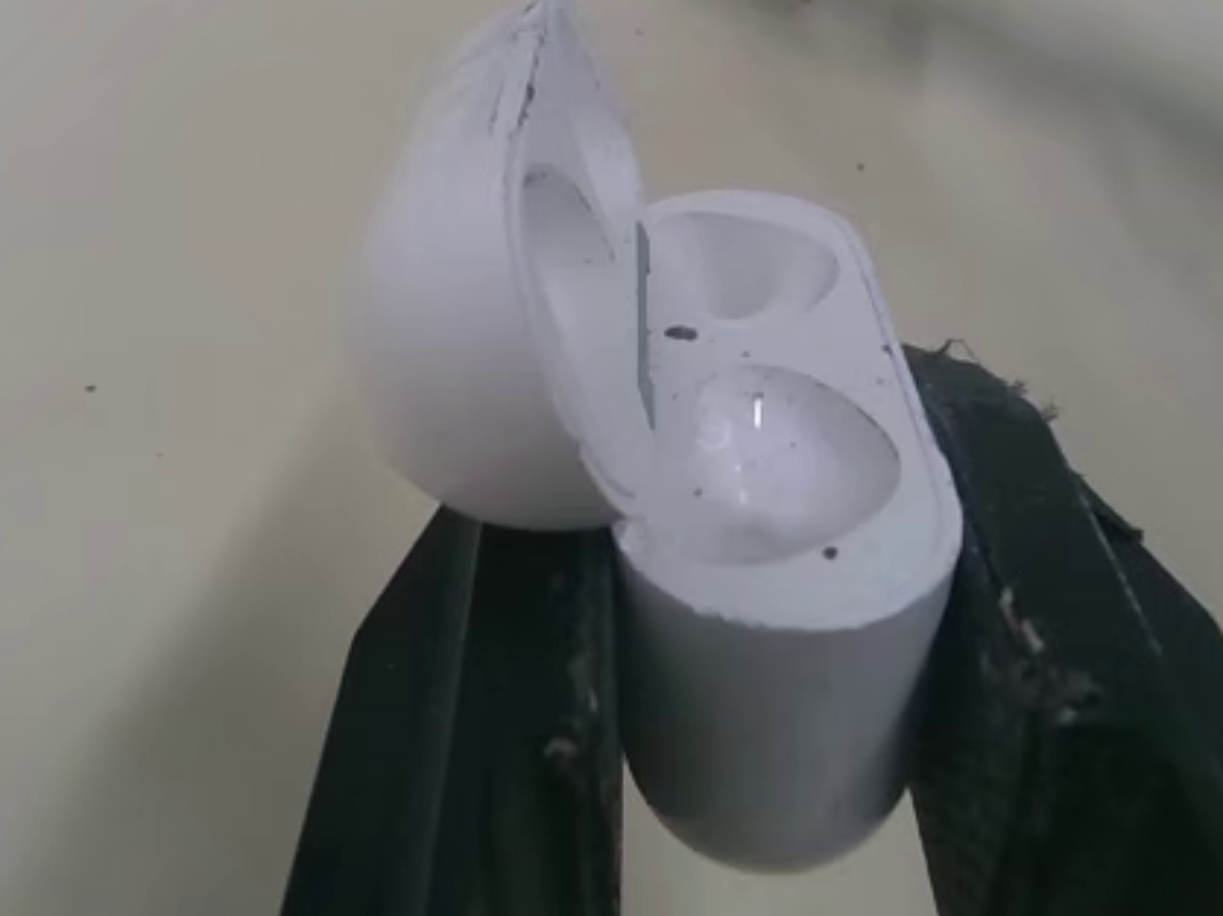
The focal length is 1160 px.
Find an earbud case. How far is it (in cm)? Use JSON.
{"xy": [677, 376], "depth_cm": 7.7}
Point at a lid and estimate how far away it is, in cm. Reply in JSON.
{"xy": [513, 422], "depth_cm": 6.2}
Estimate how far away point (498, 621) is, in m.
0.06
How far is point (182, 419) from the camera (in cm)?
16.3
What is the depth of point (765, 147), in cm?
27.2
